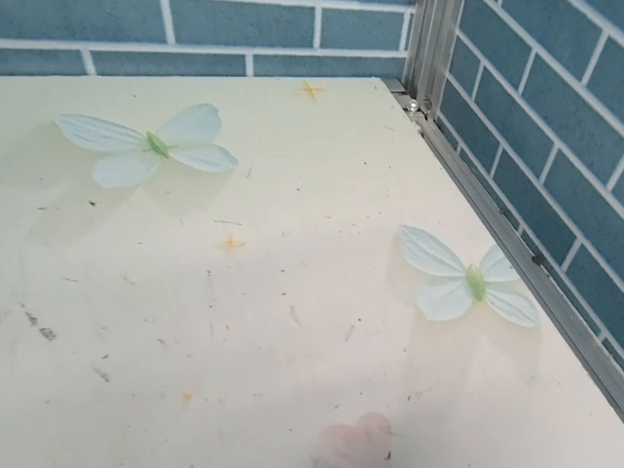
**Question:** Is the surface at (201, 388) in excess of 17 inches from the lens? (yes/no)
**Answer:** No

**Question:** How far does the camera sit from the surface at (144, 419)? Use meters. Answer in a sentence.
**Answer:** Measured from the camera, the surface at (144, 419) is 0.233 meters away.

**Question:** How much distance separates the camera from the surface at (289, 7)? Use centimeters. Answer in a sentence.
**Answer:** From where the picture was taken, the surface at (289, 7) is about 47.3 centimeters away.

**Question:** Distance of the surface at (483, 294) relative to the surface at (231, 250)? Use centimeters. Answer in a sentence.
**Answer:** The distance separating the surface at (231, 250) and the surface at (483, 294) is roughly 16.7 centimeters.

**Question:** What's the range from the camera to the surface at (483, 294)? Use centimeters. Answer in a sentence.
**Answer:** Looking through the camera, the surface at (483, 294) is about 29.9 centimeters away.

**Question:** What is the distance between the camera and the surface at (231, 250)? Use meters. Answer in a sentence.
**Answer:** From where the picture was taken, the surface at (231, 250) is about 0.315 meters away.

